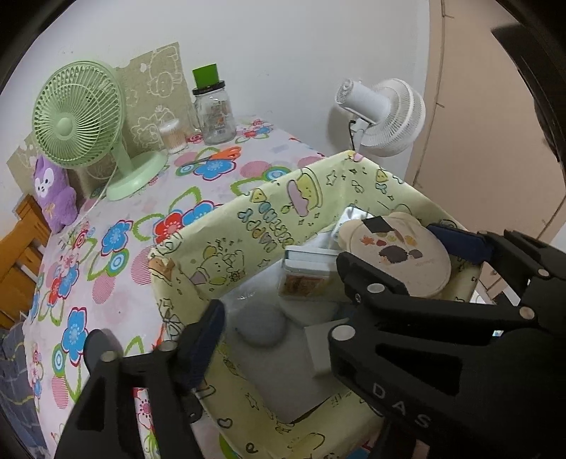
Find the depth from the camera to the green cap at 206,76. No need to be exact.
31 cm.

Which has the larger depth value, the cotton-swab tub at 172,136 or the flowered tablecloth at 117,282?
The cotton-swab tub.

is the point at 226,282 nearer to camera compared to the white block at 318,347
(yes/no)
No.

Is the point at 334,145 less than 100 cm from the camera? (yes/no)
Yes.

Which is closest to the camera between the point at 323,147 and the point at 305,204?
The point at 305,204.

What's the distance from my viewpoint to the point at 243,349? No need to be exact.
17 cm.

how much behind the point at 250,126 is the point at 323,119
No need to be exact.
19 cm.

